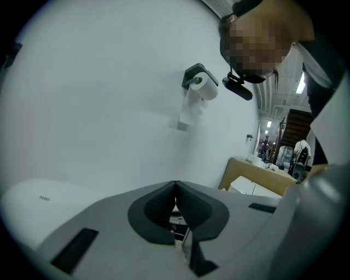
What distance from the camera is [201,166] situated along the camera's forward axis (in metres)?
0.557

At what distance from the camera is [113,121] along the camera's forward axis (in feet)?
0.791

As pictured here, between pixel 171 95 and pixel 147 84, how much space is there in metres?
0.109

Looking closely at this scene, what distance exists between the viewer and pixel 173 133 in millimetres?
381

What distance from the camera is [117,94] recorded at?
0.228 meters

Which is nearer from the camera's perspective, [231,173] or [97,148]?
[97,148]

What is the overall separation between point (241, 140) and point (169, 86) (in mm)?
1355

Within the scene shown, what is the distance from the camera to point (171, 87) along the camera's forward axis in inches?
12.82

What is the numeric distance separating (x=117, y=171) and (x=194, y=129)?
16.45 inches

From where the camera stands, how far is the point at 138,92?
264mm

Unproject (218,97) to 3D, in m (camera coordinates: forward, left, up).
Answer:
(0.529, -0.330, 0.315)

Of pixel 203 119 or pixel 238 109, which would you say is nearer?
pixel 203 119

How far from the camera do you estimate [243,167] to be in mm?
719

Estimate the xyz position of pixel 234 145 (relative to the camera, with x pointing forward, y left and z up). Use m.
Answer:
(0.890, -0.749, -0.063)

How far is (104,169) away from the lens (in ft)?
0.803

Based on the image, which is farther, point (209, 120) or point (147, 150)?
point (209, 120)

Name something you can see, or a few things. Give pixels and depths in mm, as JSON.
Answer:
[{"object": "paper holder", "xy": [192, 72], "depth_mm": 316}]

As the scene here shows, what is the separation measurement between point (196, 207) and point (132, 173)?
321mm
